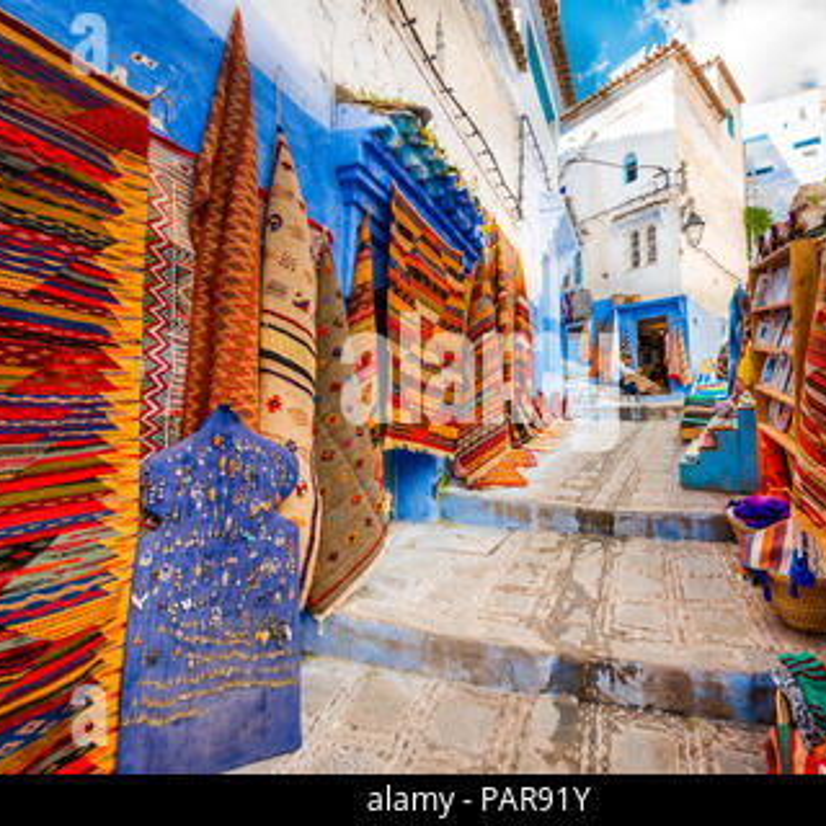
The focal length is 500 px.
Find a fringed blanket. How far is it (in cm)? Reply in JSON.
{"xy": [290, 342], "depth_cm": 198.4}
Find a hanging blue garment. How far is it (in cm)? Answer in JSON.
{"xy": [212, 607], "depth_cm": 162.2}
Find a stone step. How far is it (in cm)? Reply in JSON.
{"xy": [571, 618], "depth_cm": 216.1}
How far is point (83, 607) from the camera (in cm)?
137.9
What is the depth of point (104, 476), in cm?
143.4
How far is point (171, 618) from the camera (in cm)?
154.4
